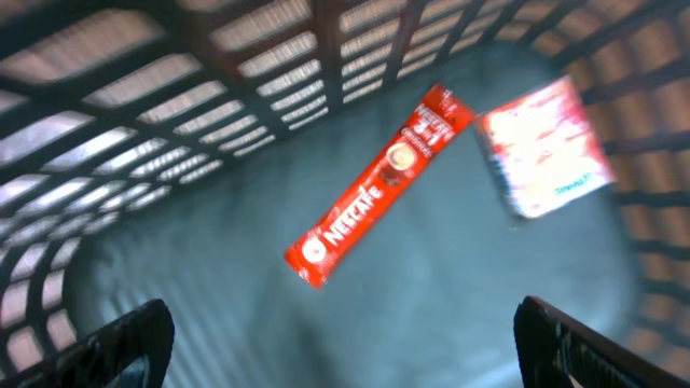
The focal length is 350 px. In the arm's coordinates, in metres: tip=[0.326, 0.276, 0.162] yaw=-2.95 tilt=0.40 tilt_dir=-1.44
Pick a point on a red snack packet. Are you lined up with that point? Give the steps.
Red snack packet: at (439, 119)
Going straight down, the gripper lands at: (339, 233)
Error right in the picture ≈ 0.066 m
Error up in the picture ≈ 0.077 m
Picture right, in the arm's axes = (cos(yaw), sin(yaw)) = (cos(-2.95), sin(-2.95)) = (-0.982, -0.190)
Picture up, in the arm's axes = (-sin(yaw), cos(yaw)) = (0.190, -0.982)
Move = error right × picture right + error up × picture up = 0.066 × (-0.982, -0.190) + 0.077 × (0.190, -0.982) = (-0.050, -0.088) m
Target = tip + move = (0.326, 0.276) + (-0.050, -0.088) = (0.276, 0.188) m
Distance to move = √((-0.050)² + (-0.088)²) = 0.101 m
Lined up (within 0.02 m)? 0.101 ≥ 0.02, so no
